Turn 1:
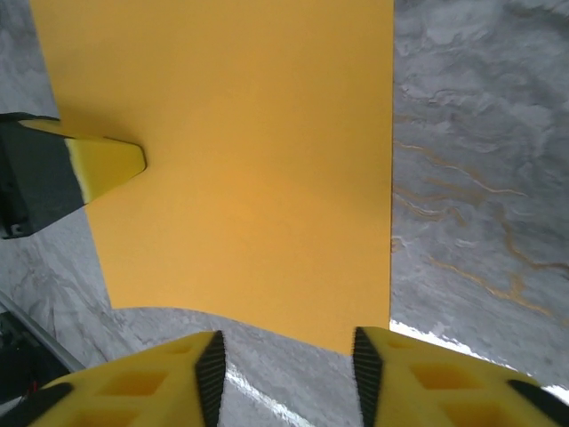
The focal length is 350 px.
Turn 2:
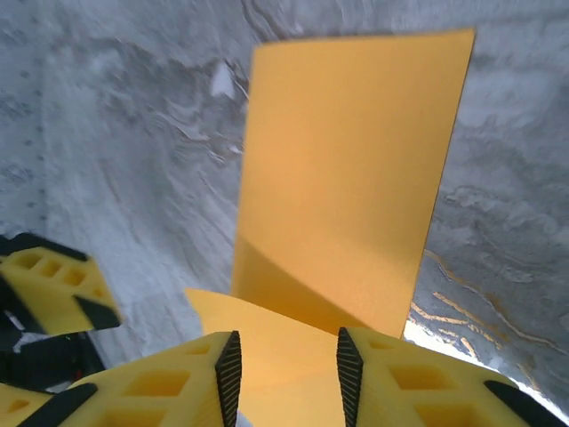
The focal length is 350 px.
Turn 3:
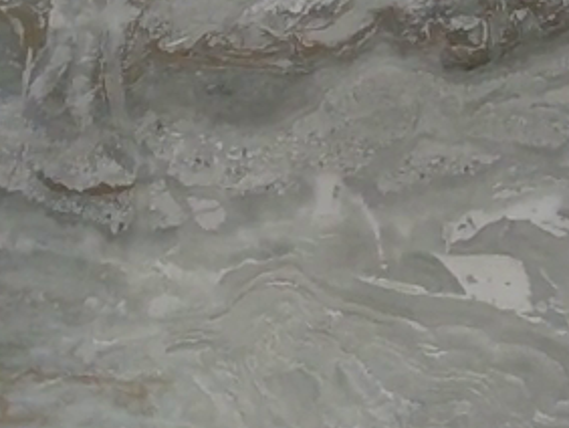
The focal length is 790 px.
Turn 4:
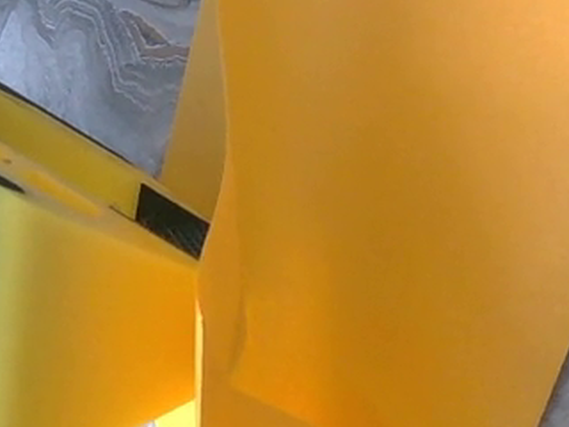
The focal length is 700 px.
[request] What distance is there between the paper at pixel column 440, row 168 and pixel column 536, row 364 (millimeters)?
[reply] 31
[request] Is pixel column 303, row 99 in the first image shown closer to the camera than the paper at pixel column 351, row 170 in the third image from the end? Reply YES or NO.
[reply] NO
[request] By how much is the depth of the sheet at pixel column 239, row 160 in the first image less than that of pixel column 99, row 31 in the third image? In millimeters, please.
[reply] 147
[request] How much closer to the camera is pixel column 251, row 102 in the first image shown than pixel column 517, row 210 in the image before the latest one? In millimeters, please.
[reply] 107
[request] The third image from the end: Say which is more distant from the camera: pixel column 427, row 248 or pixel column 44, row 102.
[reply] pixel column 44, row 102
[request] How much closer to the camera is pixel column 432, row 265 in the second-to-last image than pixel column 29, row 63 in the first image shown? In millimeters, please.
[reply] 62
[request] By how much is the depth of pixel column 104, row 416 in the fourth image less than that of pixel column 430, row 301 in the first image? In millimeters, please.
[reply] 62
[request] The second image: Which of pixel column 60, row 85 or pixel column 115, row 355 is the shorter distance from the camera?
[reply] pixel column 115, row 355
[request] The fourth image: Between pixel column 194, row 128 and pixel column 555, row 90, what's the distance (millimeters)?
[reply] 76
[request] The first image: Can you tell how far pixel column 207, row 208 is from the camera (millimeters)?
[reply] 207
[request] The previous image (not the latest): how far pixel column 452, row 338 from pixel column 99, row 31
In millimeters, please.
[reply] 194
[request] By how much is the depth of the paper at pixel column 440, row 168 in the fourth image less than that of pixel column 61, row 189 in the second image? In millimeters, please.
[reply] 394
